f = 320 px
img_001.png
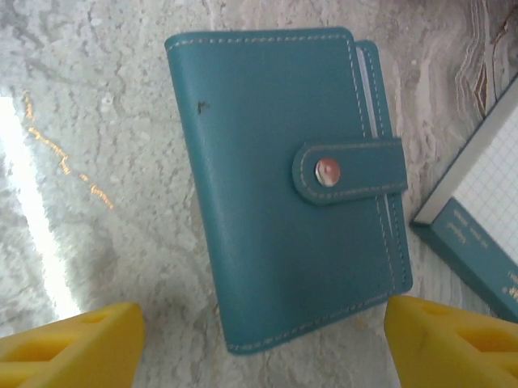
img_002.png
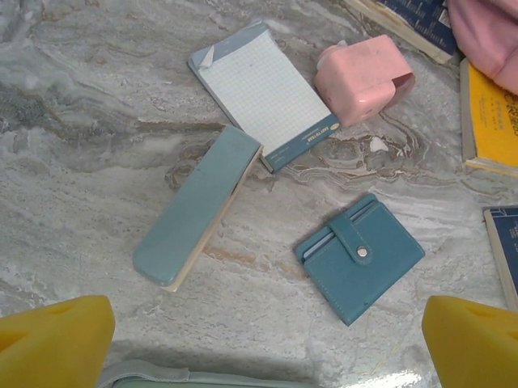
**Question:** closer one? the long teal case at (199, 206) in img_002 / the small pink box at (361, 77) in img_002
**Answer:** the long teal case

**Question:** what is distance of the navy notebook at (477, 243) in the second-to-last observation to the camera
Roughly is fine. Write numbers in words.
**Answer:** one hundred thirty millimetres

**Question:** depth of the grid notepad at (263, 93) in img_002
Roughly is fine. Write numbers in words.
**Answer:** three hundred twenty-four millimetres

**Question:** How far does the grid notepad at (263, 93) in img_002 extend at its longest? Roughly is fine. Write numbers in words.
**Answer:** one hundred forty-seven millimetres

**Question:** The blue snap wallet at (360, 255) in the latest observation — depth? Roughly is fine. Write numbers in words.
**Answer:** two hundred ninety-two millimetres

